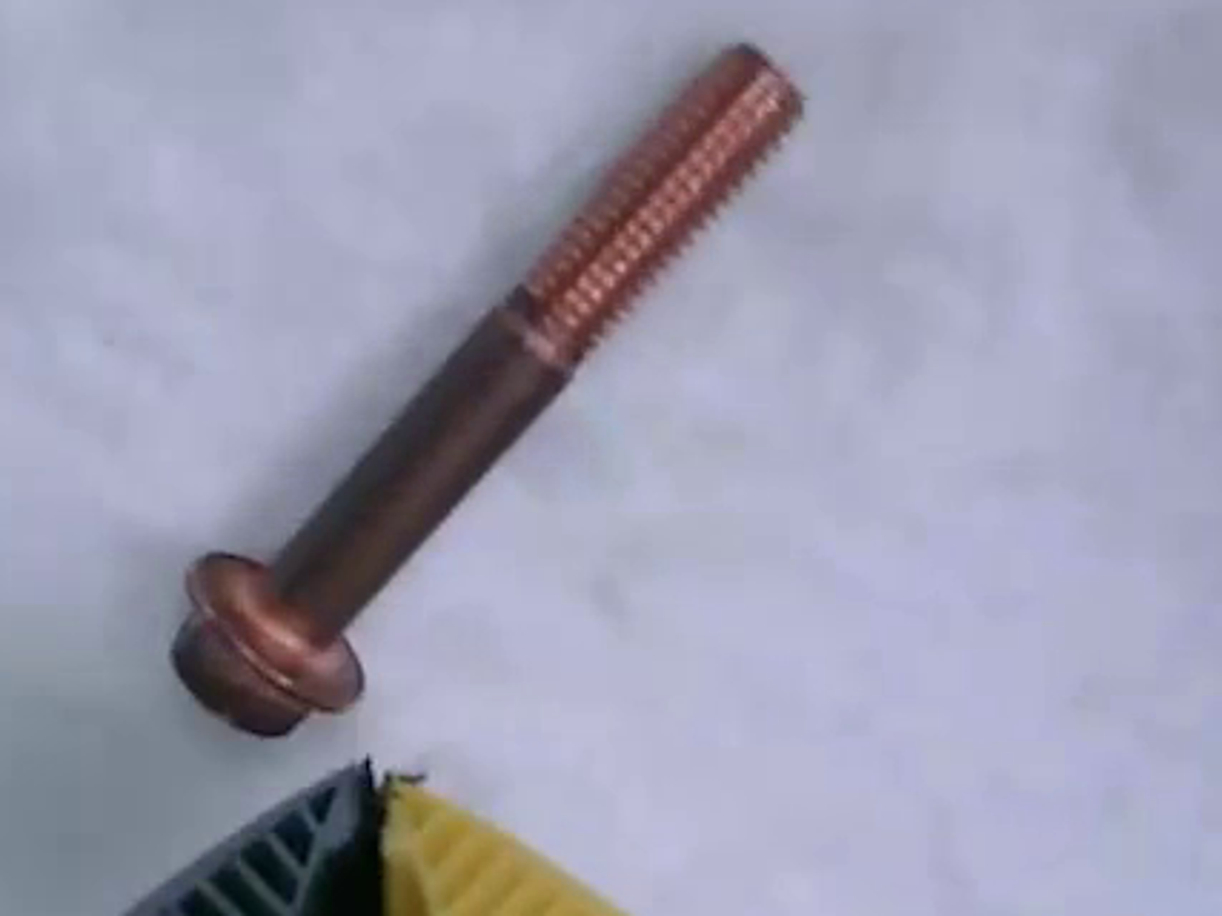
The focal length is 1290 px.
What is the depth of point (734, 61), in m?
0.111
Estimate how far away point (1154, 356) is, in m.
0.126
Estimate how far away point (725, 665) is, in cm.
14.0
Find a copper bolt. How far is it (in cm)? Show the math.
Position in the image: (462, 425)
Endpoints: (215, 710), (716, 56)
Size in pixels = √((716 - 215)² + (710 - 56)²) = 824 px
Physical size ≈ 7.7 cm
Depth = focal length · physical size / size in pixels = 1290 · 7.7 / 824 = 12.1 cm
